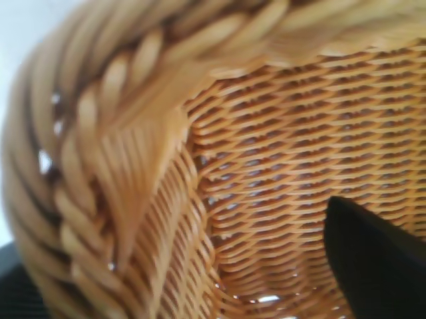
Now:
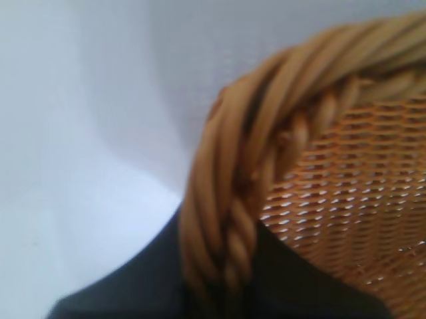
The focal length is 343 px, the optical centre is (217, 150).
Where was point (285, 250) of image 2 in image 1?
on the gripper
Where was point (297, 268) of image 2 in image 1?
on the gripper
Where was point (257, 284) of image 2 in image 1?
on the gripper
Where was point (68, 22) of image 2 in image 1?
out of view
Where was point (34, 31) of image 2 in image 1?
out of view
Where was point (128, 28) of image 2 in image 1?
out of view
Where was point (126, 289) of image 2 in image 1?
on the gripper
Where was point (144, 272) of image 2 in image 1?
on the gripper
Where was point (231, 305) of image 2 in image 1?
moved
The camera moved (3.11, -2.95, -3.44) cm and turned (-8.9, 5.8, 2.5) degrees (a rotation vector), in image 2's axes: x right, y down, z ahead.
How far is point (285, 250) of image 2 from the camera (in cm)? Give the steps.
Match in image 1: it moves with the camera, so can't triangulate
Estimated depth ≈ 8.4 cm
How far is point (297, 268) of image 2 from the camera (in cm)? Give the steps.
Match in image 1: it moves with the camera, so can't triangulate
Estimated depth ≈ 7.4 cm
